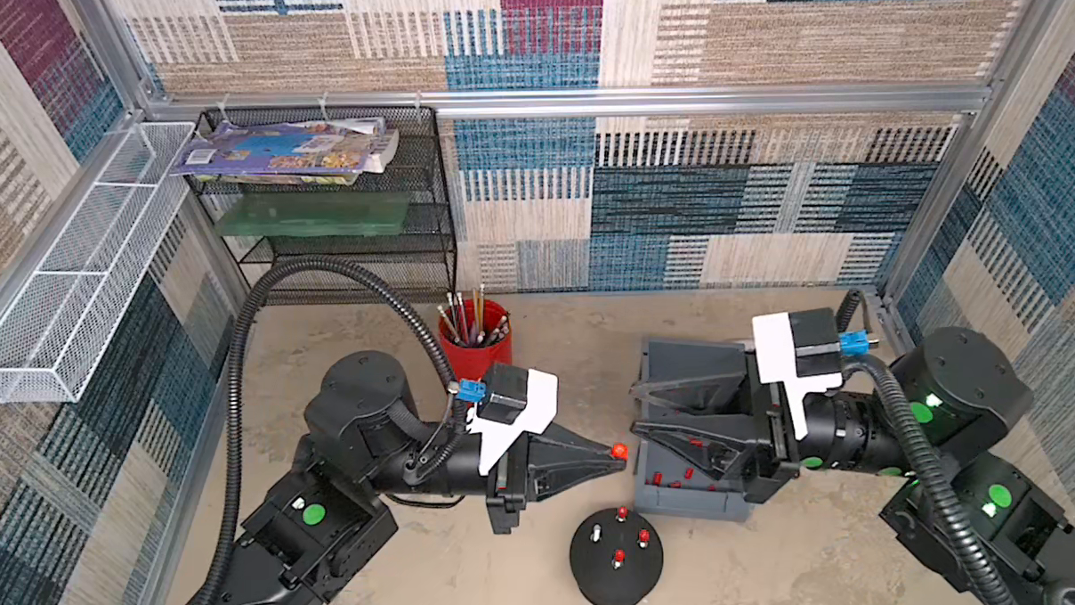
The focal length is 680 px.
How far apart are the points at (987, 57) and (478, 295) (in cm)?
78.6
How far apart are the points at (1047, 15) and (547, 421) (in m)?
0.899
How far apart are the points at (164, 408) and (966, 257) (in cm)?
125.9
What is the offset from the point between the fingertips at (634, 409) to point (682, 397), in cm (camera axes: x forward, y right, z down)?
2.5, 3.9, -0.7
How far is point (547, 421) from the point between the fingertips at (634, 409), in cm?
6.8
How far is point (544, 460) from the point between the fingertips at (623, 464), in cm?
6.8
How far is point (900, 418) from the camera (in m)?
0.307
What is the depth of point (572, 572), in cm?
85.2
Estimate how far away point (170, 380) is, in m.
1.030
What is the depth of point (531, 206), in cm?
112.6
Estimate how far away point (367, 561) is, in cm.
49.2
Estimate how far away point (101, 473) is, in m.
0.865
